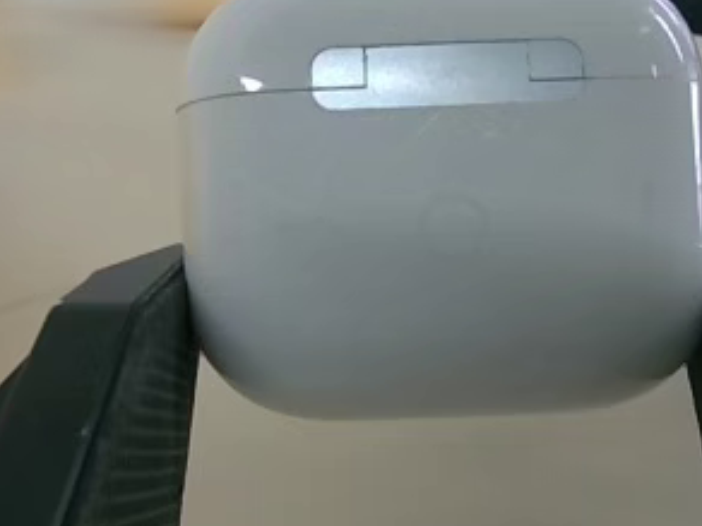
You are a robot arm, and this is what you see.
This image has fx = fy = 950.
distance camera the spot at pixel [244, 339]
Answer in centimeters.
9.3 cm.
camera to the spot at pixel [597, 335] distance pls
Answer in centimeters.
8.9 cm.
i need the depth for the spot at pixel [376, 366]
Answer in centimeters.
9.2 cm.
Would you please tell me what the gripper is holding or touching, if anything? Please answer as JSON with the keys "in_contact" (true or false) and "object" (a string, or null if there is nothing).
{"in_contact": true, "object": "white earbud case"}
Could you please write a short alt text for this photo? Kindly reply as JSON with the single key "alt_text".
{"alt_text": "Close-up of a glossy white rounded case with a silver metallic hinge, between dark gripper fingers above a blurry beige surface."}
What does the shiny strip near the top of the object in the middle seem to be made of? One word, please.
Metal
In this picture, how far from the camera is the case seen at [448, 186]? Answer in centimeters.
8.9 cm.
